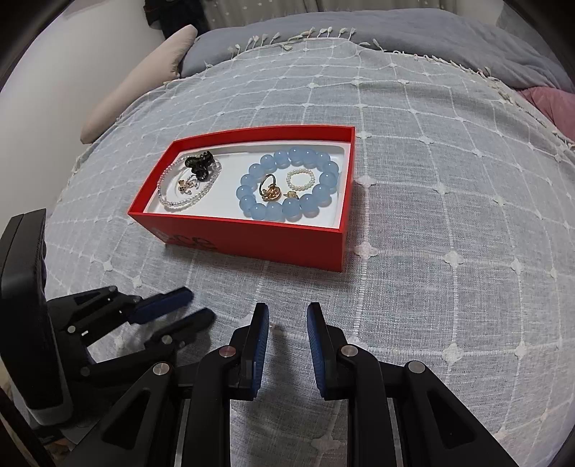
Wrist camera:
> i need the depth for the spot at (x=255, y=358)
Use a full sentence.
From the viewpoint of this photo, the spot at (x=255, y=358) is 7.5 cm away.
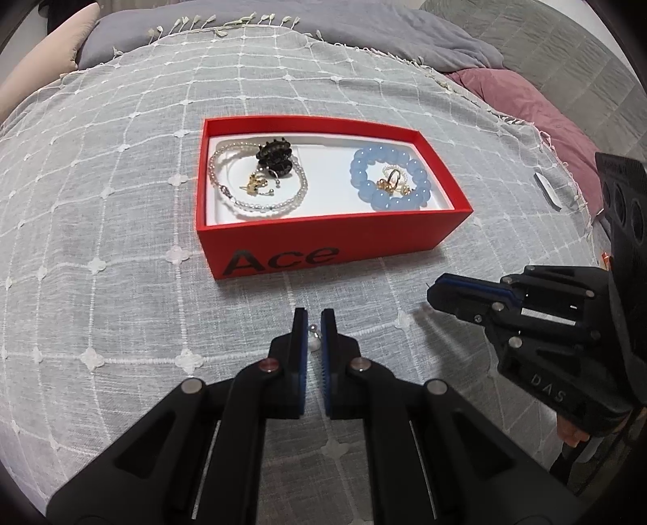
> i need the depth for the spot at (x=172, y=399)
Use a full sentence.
From the viewpoint of this photo, the spot at (x=172, y=399) is 5.7 cm away.
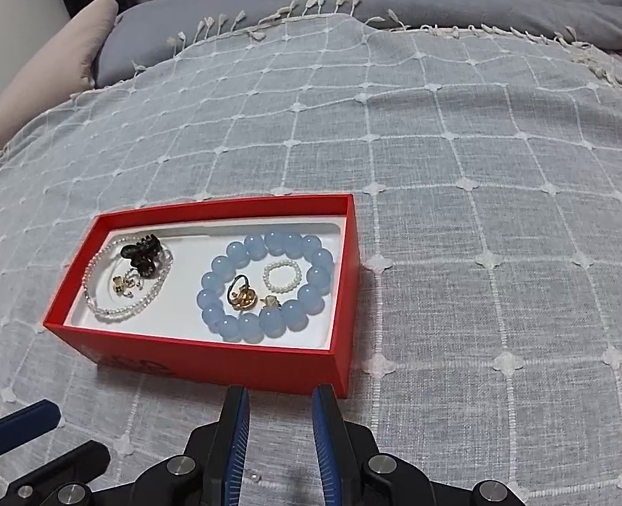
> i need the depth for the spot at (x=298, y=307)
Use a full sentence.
From the viewpoint of this photo, the spot at (x=298, y=307) is 17.0 cm away.
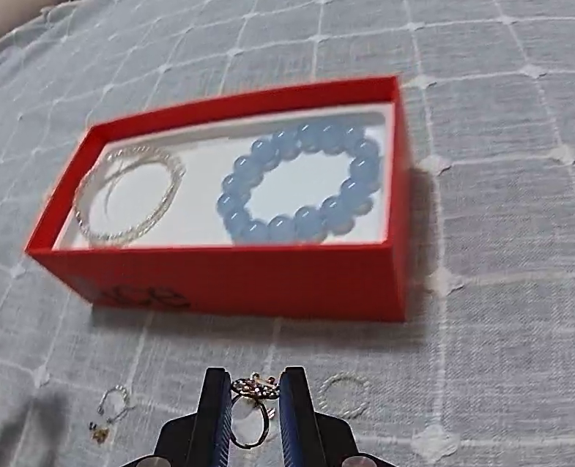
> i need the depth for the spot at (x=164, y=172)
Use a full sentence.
From the viewpoint of this photo, the spot at (x=164, y=172) is 22.9 cm away.
